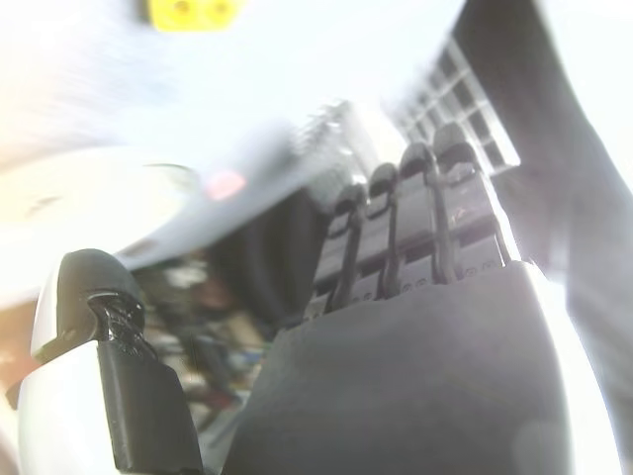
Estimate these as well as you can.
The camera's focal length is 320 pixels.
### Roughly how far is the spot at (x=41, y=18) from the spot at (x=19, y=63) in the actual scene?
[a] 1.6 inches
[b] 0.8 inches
[b] 0.8 inches

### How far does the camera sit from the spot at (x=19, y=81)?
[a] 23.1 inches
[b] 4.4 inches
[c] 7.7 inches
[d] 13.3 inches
[b] 4.4 inches

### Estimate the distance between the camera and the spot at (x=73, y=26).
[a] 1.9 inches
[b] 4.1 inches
[b] 4.1 inches

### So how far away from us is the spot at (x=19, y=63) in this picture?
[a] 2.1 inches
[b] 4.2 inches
[b] 4.2 inches

